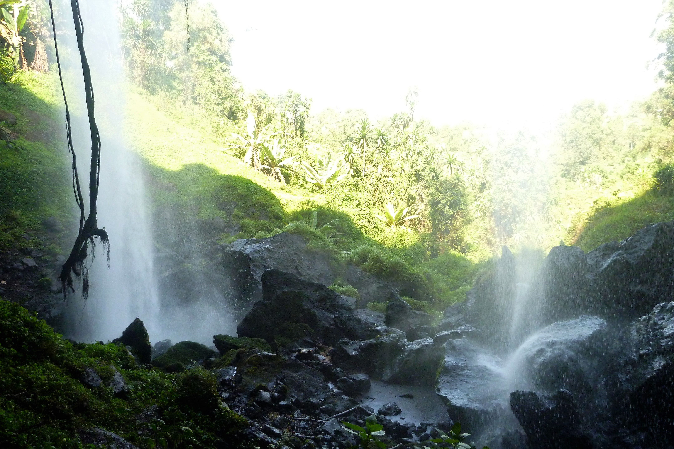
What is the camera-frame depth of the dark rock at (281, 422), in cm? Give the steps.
Edges: (272, 421), (290, 421)
True span parallel to the image plane ≈ 23.4 cm
Apparent span = 290 - 272 = 18 px
Focal length ≈ 440 px
Distance = focal length × true span / apparent span = 440 × 23.4 / 18 = 572.0 cm
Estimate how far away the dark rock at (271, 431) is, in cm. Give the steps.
Edges: (261, 427), (282, 435)
True span parallel to the image plane ≈ 25.4 cm
Apparent span = √((282 - 261)² + (435 - 427)²) = 22 px
Distance = focal length × true span / apparent span = 440 × 25.4 / 22 = 508.0 cm
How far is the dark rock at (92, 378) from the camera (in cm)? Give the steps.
Edges: (82, 372), (101, 383)
True span parallel to the image plane ≈ 21.7 cm
Apparent span = √((101 - 82)² + (383 - 372)²) = 22 px
Distance = focal length × true span / apparent span = 440 × 21.7 / 22 = 434.0 cm
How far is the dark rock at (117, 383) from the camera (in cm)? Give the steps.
Edges: (110, 366), (128, 391)
True span parallel to the image plane ≈ 33.1 cm
Apparent span = √((128 - 110)² + (391 - 366)²) = 31 px
Distance = focal length × true span / apparent span = 440 × 33.1 / 31 = 469.8 cm
